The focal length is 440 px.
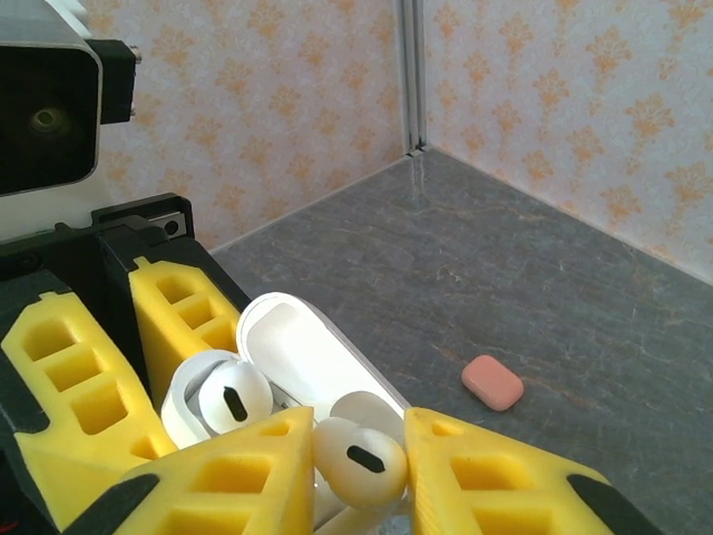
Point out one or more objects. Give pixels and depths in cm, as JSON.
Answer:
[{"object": "salmon-pink case", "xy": [492, 382], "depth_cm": 44.5}]

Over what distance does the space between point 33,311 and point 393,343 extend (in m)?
0.438

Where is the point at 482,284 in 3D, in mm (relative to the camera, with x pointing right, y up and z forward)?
(160, -28, 573)

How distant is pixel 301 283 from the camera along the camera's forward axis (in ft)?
2.035

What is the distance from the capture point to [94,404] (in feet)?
0.329

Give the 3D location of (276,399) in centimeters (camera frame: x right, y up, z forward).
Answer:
(-2.0, -3.2, 10.2)

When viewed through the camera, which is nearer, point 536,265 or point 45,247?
point 45,247

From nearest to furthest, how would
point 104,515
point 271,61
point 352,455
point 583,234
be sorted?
point 104,515 → point 352,455 → point 583,234 → point 271,61

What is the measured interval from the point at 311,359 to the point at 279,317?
1.3 cm

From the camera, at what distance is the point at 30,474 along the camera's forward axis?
94 millimetres

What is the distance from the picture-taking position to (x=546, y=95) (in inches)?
24.78

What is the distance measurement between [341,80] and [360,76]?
41 millimetres

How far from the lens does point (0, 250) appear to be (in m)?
0.122

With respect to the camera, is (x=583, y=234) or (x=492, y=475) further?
(x=583, y=234)

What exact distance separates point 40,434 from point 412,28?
832mm

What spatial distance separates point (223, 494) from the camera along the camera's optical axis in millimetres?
59

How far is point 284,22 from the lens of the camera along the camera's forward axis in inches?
26.21

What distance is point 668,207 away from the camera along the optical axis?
0.552 m
